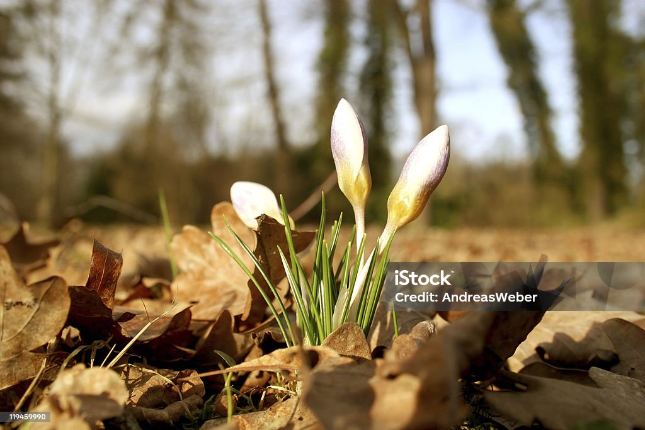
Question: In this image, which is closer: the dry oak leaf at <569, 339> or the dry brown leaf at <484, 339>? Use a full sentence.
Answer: In the depth comparison of the dry oak leaf at <569, 339> and the dry brown leaf at <484, 339>, the closer one is the dry brown leaf.

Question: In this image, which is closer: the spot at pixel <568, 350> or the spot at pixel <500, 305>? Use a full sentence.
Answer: In the depth comparison of the spot at pixel <568, 350> and the spot at pixel <500, 305>, the closer one is the spot at pixel <500, 305>.

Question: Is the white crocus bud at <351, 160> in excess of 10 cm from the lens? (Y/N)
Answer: Y

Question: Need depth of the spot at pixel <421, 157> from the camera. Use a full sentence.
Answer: The camera is separated from the spot at pixel <421, 157> by 21.3 cm.

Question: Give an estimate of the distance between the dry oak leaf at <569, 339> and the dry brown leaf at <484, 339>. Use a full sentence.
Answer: In the real scene, the dry oak leaf at <569, 339> and the dry brown leaf at <484, 339> are separated by 6.5 cm, point to point.

